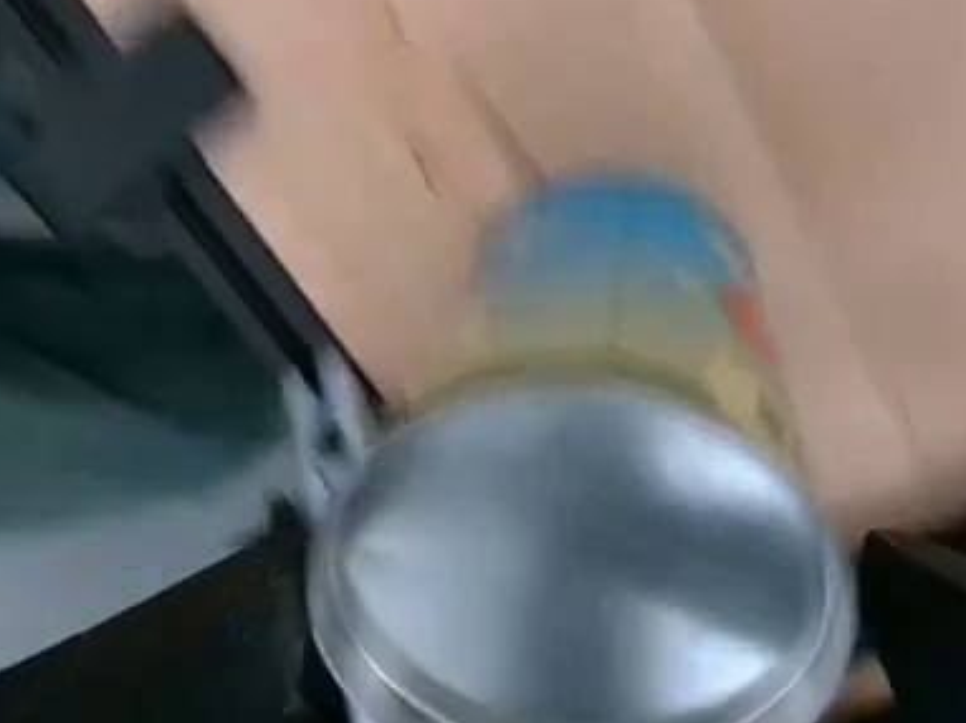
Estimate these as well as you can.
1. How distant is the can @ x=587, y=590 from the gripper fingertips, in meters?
around 0.018 meters
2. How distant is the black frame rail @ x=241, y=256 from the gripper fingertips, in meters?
around 0.116 meters
